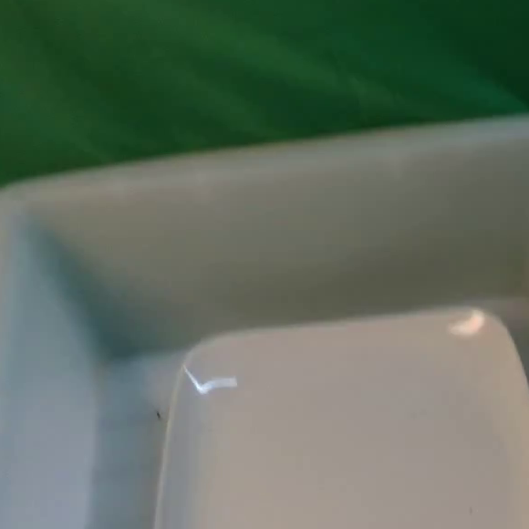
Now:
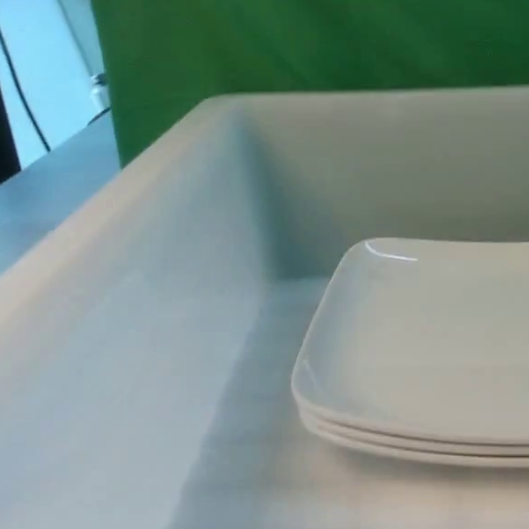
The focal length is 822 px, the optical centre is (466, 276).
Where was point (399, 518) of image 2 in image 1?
out of view
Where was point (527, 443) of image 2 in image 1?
out of view
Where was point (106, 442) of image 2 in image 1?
out of view
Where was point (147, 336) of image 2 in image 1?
out of view
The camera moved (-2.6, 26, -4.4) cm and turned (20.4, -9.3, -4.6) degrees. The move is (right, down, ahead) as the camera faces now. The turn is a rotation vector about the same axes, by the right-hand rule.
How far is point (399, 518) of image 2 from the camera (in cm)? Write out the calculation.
In image 1: out of view, so can't triangulate
Depth ≈ 37.9 cm
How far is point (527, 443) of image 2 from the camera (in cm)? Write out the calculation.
In image 1: out of view, so can't triangulate
Depth ≈ 38.4 cm
